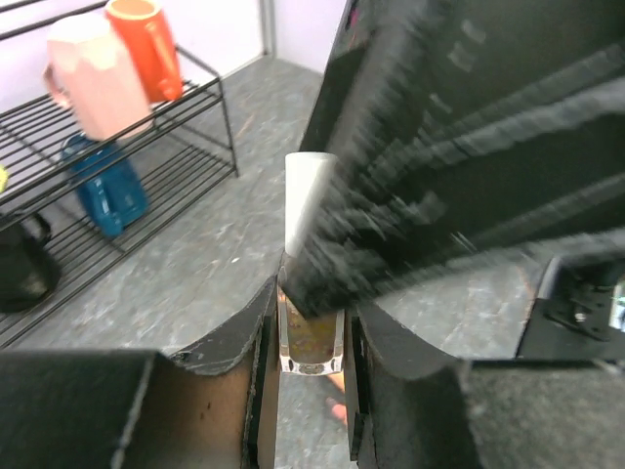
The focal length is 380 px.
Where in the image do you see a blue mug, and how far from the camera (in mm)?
[103,186], 472 mm

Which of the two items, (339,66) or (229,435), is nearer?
(229,435)

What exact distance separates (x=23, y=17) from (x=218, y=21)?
1.201ft

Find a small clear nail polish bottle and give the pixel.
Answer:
(311,347)

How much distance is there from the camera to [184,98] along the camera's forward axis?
1.528 ft

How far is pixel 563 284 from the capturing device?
49.2 centimetres

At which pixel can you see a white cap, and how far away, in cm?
(305,194), 10.0 cm

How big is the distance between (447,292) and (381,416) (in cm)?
44.8

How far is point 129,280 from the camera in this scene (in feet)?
1.597

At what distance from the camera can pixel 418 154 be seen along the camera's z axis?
0.223ft

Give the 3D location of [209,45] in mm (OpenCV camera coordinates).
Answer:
(-227, -398, 794)

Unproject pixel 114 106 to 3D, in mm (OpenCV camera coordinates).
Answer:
(-224, -143, 418)

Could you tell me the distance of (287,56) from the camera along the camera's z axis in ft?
3.049

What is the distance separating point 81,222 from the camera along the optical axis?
1.785ft

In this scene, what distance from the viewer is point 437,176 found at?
0.067 metres

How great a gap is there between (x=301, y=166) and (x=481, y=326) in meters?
0.434

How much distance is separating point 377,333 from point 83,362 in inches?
2.76

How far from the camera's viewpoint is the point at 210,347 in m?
0.083

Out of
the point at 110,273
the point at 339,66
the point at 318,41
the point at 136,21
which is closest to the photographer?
the point at 339,66

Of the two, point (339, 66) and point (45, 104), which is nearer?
point (339, 66)
